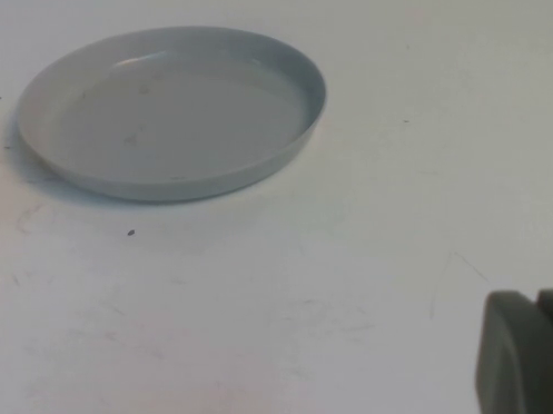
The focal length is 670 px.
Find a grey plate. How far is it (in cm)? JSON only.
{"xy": [170, 108], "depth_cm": 42.7}
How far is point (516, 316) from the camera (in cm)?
10.3
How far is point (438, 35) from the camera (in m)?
0.512
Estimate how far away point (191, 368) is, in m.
0.276
